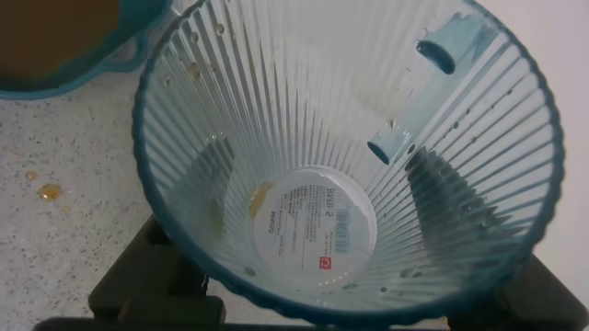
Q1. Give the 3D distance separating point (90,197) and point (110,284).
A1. 28.4 cm

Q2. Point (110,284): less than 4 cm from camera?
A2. No

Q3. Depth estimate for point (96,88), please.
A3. 30.7 cm

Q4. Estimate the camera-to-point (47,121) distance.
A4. 27.9 cm

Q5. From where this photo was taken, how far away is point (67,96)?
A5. 29.1 cm

